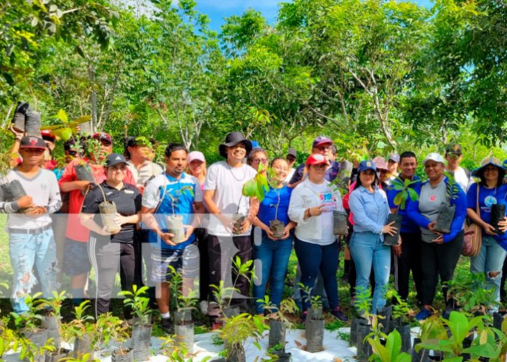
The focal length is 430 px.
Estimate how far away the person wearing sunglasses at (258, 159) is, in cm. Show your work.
Endpoints: (257, 147), (257, 171)
True size ≈ 23.4 cm
Size in the image = 171 - 147 = 24 px
Depth = focal length * true size / size in the image = 430 * 23.4 / 24 = 419.2 cm
